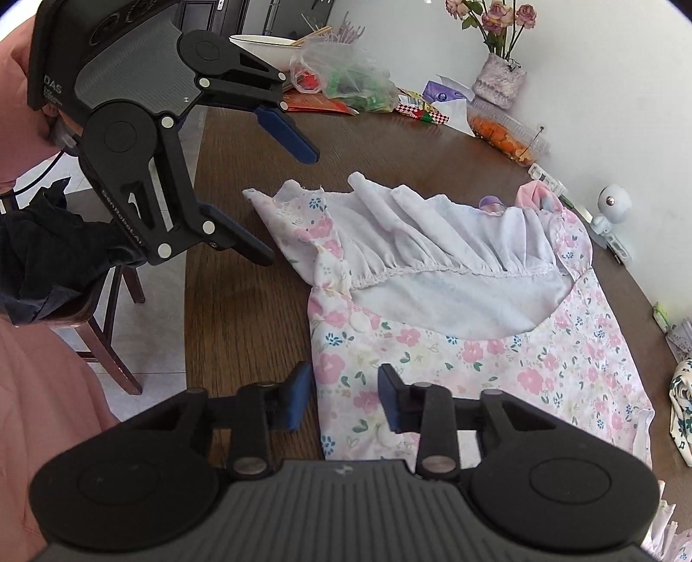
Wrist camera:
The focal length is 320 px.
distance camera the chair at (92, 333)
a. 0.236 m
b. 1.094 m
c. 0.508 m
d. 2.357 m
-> c
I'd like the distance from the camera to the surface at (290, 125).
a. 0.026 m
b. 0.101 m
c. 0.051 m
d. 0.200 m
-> d
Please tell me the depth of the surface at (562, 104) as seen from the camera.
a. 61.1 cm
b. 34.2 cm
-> a
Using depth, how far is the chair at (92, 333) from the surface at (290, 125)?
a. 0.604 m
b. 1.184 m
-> a
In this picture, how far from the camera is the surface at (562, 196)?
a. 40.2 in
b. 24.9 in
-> b
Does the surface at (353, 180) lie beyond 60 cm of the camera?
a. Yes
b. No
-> b
